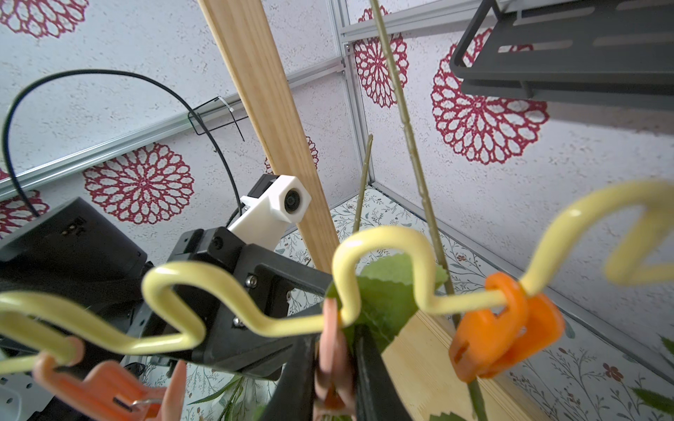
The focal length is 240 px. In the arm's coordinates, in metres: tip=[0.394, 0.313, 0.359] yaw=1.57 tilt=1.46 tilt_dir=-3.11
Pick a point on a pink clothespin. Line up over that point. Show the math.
Pink clothespin: at (327, 359)
Spot straight below the gripper: (335, 340)
Error right in the image: about 0.001 m
Error up in the image: about -0.013 m
Image right, in the arm's axes = (cos(yaw), sin(yaw)) = (cos(1.57), sin(1.57)) = (0.001, 1.000)
Image up, in the arm's axes = (-sin(yaw), cos(yaw)) = (-1.000, 0.001)
Move = error right * image right + error up * image up = 0.001 * (0.001, 1.000) + (-0.013) * (-1.000, 0.001) = (0.013, 0.001) m
Target = tip + move = (0.394, 0.313) + (0.013, 0.001) = (0.407, 0.314) m
Length of the move = sqrt(0.013^2 + 0.001^2) = 0.013 m
Lined up before moving (within 0.02 m)? 0.013 < 0.02, so yes
